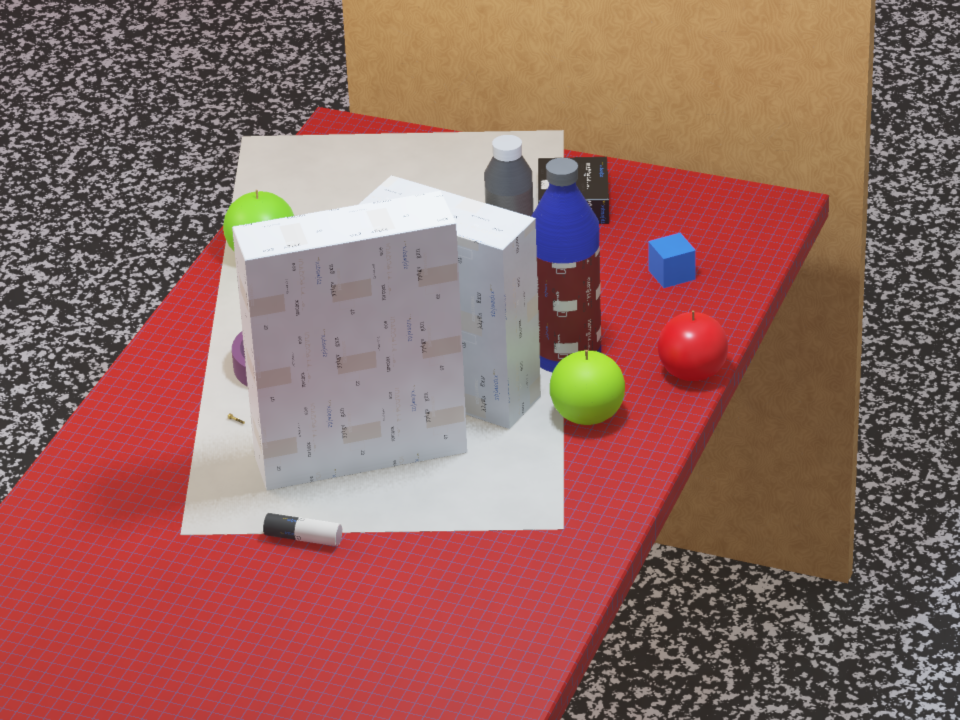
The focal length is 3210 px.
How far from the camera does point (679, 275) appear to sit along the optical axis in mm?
3252

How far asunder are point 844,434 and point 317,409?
0.92m

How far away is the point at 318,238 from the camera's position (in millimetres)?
2876

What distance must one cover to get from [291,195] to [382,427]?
497 millimetres

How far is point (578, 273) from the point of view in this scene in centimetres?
307.2

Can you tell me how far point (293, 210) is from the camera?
3396 millimetres

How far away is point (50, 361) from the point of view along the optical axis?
4.25 metres

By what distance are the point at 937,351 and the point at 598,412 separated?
4.117 feet

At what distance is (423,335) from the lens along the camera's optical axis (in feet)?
9.68

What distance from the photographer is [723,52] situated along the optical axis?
3460 millimetres

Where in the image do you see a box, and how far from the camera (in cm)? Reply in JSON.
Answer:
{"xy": [352, 338], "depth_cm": 293.2}

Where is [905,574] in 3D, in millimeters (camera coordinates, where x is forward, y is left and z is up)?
(3827, -507, -256)

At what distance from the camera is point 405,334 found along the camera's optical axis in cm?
294.5

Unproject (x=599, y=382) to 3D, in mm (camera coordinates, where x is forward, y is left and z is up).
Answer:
(3030, -113, -21)

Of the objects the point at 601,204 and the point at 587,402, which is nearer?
the point at 587,402

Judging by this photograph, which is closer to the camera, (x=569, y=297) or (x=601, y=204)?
(x=569, y=297)

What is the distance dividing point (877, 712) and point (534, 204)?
0.73 meters

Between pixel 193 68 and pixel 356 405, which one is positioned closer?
pixel 356 405

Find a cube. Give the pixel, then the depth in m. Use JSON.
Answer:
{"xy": [672, 260], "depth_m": 3.238}
